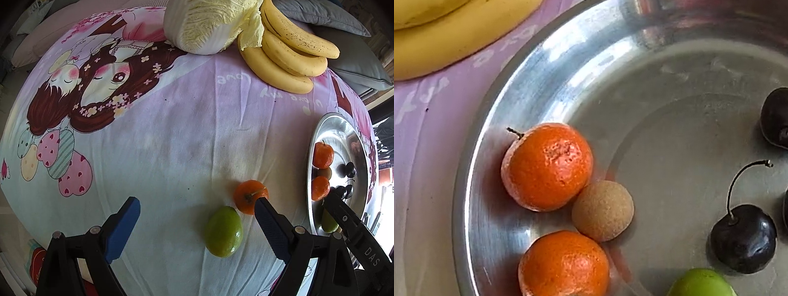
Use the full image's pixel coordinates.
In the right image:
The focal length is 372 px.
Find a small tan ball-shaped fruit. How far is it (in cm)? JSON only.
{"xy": [603, 210], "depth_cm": 15.2}
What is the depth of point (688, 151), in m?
0.17
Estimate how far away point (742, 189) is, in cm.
16.6
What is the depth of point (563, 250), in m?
0.14
